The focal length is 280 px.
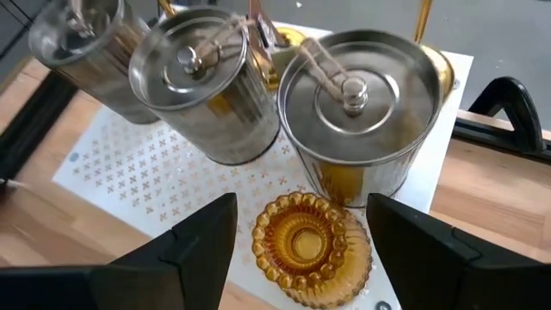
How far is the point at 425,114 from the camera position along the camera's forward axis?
0.413 feet

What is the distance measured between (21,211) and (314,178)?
21.28 inches

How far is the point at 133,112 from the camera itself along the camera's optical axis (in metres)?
0.245

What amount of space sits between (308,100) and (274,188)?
0.091 metres

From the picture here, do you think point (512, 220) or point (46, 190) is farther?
point (46, 190)

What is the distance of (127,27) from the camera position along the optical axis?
197 millimetres

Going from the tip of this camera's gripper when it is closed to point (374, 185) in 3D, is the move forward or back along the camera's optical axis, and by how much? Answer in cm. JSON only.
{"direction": "forward", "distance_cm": 4.1}

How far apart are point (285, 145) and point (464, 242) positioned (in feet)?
0.556

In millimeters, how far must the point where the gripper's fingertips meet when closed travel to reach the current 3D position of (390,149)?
46

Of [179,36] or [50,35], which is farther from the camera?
[50,35]

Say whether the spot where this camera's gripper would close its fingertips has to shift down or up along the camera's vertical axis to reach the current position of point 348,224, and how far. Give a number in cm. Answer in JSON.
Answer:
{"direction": "down", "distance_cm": 2.1}

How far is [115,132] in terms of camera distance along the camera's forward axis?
0.269 metres

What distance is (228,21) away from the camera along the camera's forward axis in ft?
0.537

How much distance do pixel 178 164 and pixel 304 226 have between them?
13.1cm

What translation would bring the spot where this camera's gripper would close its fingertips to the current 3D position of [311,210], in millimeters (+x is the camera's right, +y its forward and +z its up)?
(7, 54, -13)

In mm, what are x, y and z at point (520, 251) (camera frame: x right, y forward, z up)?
(252, 293, -101)

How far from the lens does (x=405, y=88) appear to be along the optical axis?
0.433ft

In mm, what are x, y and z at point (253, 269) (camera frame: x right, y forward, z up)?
(-20, 195, -79)

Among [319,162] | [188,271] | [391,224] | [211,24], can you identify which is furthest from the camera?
[211,24]

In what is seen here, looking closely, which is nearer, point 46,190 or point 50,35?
point 50,35

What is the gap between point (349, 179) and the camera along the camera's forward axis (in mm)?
140

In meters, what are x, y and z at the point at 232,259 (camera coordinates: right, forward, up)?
(-0.036, 0.200, -0.074)

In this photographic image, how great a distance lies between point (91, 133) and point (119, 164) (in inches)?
2.16

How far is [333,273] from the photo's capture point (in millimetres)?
150

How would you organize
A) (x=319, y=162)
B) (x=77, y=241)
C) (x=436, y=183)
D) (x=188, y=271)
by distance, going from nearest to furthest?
(x=188, y=271) → (x=319, y=162) → (x=436, y=183) → (x=77, y=241)

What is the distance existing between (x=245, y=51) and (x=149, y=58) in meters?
0.061

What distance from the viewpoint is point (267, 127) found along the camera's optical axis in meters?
0.211
